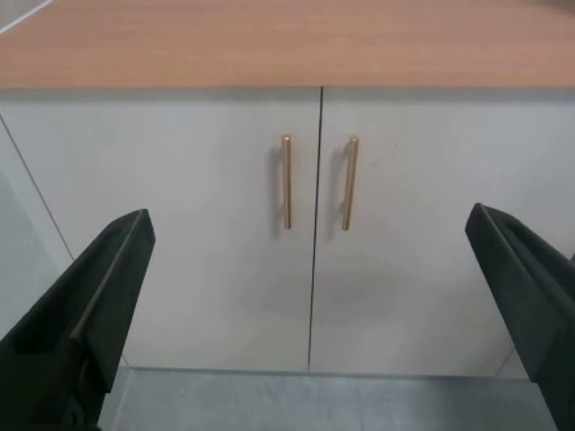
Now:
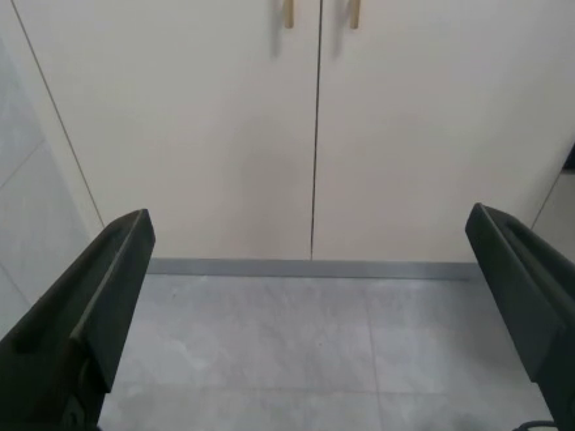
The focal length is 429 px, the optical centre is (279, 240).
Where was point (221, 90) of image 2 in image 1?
[226, 261]
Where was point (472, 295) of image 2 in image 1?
[457, 393]
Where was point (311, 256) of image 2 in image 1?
[308, 368]
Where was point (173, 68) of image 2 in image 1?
[183, 247]
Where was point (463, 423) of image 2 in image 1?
out of view
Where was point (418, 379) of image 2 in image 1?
out of view
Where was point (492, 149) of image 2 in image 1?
[471, 298]
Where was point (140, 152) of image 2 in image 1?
[152, 300]
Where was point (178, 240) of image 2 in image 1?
[186, 357]
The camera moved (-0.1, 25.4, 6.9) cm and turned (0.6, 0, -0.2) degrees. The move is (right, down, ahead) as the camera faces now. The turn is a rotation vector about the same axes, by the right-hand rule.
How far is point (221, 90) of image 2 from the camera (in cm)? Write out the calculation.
Same point in image 1: (226, 261)
Lens distortion: small
Corrected for the turn = (226, 261) rotated by (-0.6, 0, 0.2) degrees = (226, 265)
Shift in y = 265 - 90 = 175 px
Pixels from centre = 265 - 240 = 25 px
Depth = (focal length * move down - pixels from centre * move ahead) / shift = (429 * 25.4 - 25 * 6.9) / 175 = (10896.6 - 172.5) / 175 = 10724.1 / 175 = 61.3 cm
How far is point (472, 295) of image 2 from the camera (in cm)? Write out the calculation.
Same point in image 1: (457, 393)
Lens distortion: small
Corrected for the turn = (457, 393) rotated by (-0.6, 0, 0.2) degrees = (457, 399)
Shift in y = 399 - 295 = 104 px
Pixels from centre = 399 - 240 = 159 px
Depth = (focal length * move down - pixels from centre * move ahead) / shift = (429 * 25.4 - 159 * 6.9) / 104 = (10896.6 - 1097.1) / 104 = 9799.5 / 104 = 94.2 cm
